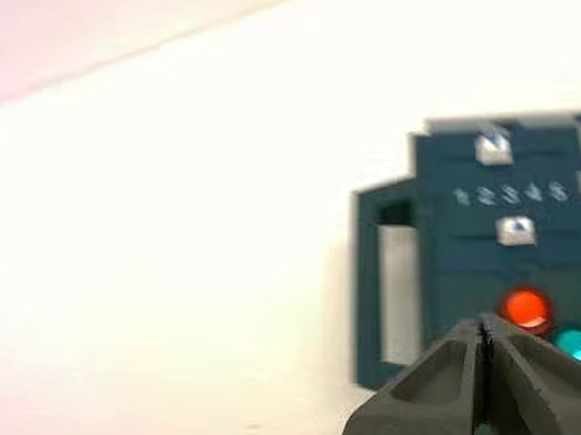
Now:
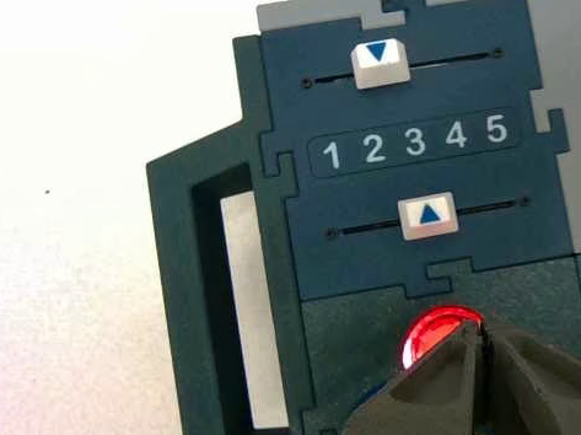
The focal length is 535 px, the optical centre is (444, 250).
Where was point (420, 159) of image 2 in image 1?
[513, 204]
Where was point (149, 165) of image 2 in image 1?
[352, 192]
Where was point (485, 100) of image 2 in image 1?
[552, 177]
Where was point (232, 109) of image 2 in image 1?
hidden
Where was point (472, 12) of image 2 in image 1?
[545, 131]
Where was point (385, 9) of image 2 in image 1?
[495, 127]
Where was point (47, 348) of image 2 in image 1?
[227, 330]
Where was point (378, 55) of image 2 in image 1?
[495, 144]
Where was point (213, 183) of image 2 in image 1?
[387, 210]
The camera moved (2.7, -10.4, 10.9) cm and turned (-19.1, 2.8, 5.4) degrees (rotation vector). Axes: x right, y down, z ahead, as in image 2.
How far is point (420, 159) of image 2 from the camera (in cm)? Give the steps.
In image 1: (513, 204)
Lens distortion: small
Corrected for the turn = (513, 204) rotated by (19.1, -2.8, -5.4) degrees = (477, 7)
Shift in y = 7 - 159 = -152 px
Pixels from centre = 7 - 250 = -243 px
Depth = (focal length * move down - pixels from centre * move ahead) / shift = (535 * (-10.4) - (-243) * 10.9) / (-152) = (-5564 - (-2648.7)) / (-152) = -2915.3 / (-152) = 19.2 cm
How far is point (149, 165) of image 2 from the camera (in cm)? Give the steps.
In image 1: (352, 192)
Lens distortion: small
Corrected for the turn = (352, 192) rotated by (19.1, -2.8, -5.4) degrees = (300, 8)
Shift in y = 8 - 165 = -157 px
Pixels from centre = 8 - 250 = -242 px
Depth = (focal length * move down - pixels from centre * move ahead) / shift = (535 * (-10.4) - (-242) * 10.9) / (-157) = (-5564 - (-2637.8)) / (-157) = -2926.2 / (-157) = 18.6 cm
